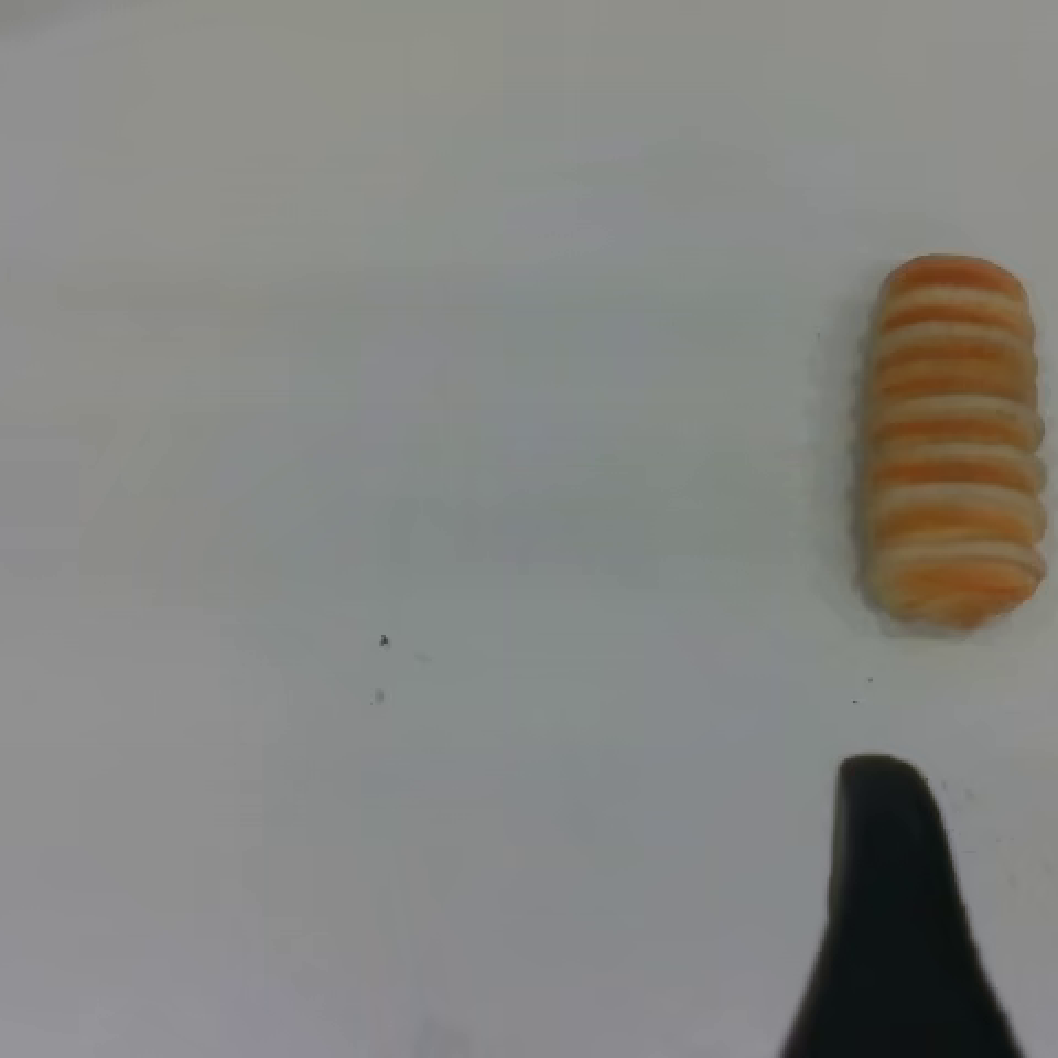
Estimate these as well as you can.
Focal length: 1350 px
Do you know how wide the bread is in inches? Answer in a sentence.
The estimated width of the bread is 2.5 inches.
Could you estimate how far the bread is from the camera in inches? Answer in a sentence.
The camera's distance to the bread comes out to 18.6 inches.
